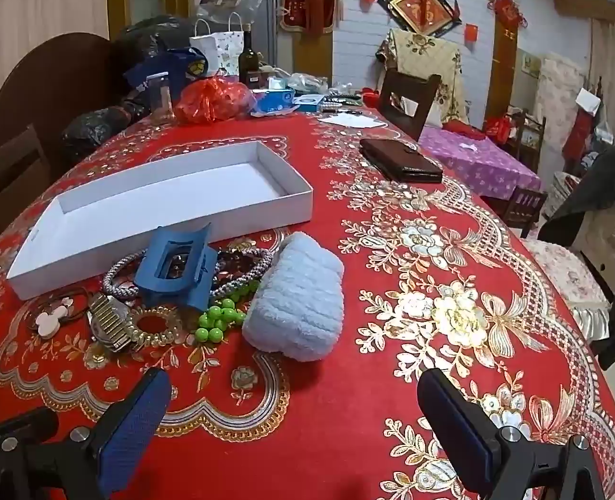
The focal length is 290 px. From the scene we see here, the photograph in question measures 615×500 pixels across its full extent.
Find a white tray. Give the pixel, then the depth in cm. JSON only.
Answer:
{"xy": [168, 196], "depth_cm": 35.0}

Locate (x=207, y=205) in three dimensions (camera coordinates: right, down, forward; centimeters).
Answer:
(-11.5, -5.4, 32.7)

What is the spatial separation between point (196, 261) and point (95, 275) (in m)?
0.13

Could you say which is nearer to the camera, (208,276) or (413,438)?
(413,438)

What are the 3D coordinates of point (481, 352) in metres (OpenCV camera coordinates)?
(0.128, 0.069, 0.175)

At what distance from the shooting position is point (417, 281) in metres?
0.23

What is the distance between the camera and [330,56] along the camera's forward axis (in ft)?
7.72

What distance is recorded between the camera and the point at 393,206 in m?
0.34

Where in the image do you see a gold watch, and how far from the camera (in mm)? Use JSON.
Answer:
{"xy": [111, 325], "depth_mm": 167}

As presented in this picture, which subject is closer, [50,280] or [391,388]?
[391,388]

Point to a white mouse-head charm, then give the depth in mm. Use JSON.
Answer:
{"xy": [49, 323], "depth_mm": 172}

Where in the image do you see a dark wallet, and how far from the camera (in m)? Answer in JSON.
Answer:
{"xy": [401, 161], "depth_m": 0.418}

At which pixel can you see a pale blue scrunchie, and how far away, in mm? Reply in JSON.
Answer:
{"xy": [296, 297], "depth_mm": 151}

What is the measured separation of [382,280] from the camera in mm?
233

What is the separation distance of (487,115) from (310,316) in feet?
11.81

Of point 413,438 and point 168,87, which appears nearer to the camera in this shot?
point 413,438

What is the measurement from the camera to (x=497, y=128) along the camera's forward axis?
99.39 inches

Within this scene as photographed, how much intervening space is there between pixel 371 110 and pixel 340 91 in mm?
287

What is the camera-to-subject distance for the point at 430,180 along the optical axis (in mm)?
407

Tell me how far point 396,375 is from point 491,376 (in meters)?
0.07

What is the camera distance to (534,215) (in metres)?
1.30

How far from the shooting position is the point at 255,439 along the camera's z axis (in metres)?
0.13
